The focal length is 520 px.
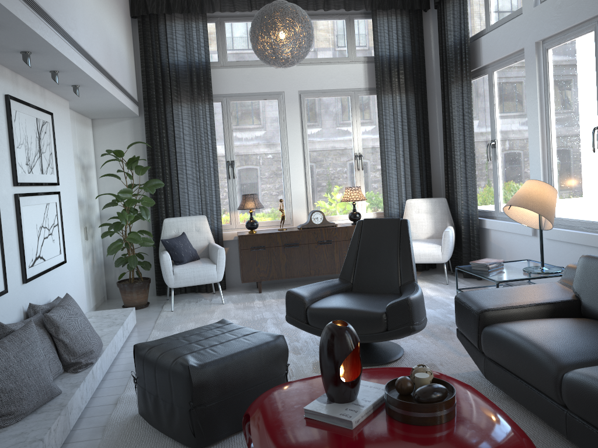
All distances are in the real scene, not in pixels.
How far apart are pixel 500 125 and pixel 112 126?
3.86m

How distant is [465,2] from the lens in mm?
4978

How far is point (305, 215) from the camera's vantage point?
5.72 metres

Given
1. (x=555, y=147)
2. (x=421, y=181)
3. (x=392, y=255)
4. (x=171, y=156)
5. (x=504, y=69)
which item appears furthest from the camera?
(x=421, y=181)

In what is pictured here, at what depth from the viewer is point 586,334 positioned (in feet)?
7.48

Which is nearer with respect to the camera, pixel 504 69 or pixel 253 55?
pixel 504 69

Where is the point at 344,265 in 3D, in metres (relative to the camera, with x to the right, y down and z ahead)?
(0.32, 0.43, 3.59)

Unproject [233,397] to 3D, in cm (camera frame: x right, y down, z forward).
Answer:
(-29, 87, 232)

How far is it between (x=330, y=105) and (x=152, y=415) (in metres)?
4.04

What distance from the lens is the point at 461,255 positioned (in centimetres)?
549

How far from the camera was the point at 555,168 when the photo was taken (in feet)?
13.4

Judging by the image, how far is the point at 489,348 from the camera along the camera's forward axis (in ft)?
8.31

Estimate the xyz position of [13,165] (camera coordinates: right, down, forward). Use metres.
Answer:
(-1.63, -0.21, 2.96)

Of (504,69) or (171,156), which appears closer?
(504,69)

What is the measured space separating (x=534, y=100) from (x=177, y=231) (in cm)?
348

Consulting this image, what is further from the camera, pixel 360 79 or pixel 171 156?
pixel 360 79

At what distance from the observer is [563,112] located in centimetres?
394

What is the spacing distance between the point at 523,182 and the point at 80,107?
3.95 m

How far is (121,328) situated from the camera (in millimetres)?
3745

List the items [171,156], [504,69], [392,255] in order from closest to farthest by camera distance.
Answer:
[392,255] < [504,69] < [171,156]

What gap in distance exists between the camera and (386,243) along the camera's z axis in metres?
3.50

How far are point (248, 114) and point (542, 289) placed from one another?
3.63 m

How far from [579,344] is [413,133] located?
3790 mm
